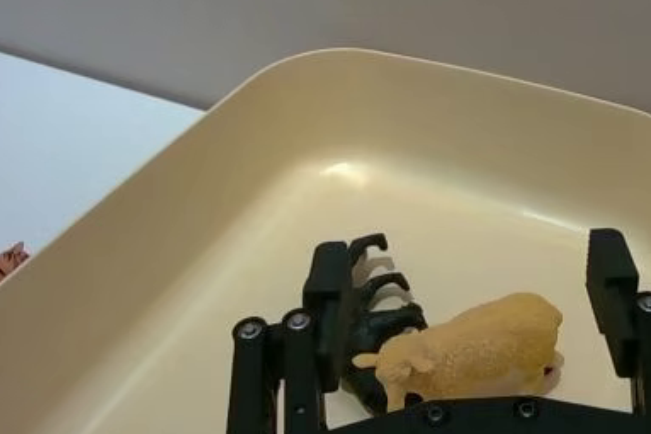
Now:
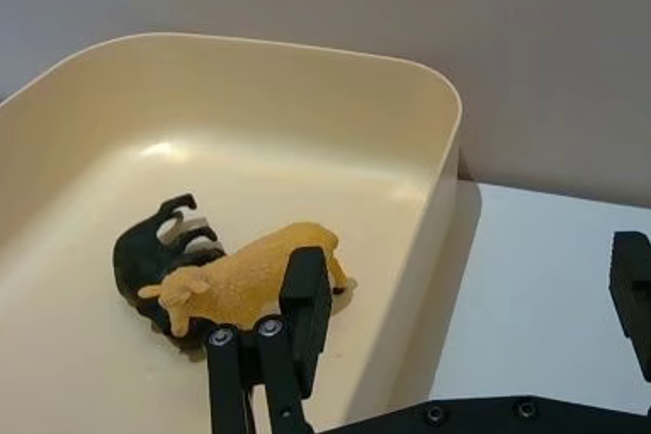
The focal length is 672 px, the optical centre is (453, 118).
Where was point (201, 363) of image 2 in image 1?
hidden
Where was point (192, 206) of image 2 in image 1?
[383, 247]
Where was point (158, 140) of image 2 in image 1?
[336, 161]
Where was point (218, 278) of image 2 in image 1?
[435, 351]
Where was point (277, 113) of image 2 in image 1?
[472, 147]
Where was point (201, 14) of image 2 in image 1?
[403, 34]
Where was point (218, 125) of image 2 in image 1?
[402, 151]
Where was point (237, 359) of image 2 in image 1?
on the gripper
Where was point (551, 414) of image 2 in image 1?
on the gripper
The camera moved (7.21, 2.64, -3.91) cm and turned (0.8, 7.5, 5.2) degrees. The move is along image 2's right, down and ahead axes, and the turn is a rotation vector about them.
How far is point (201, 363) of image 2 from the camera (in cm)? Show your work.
Match in image 1: hidden, so can't triangulate
Depth by eye ≈ 32.3 cm
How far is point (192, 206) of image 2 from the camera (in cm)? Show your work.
Match in image 1: (383, 247)
Lens distortion: small
Without the rotation = (383, 247) rotated by (-0.8, -7.5, -5.2) degrees = (305, 270)
Disparity in x = 305 - 192 = 113 px
Pixels from centre = 305 - 453 = -148 px
Depth = (focal length * move right - pixels from centre * move ahead) / disparity = (672 * 7.21 - (-148) * (-3.91)) / 113 = (4845.12 - 578.68) / 113 = 4266.44 / 113 = 37.8 cm
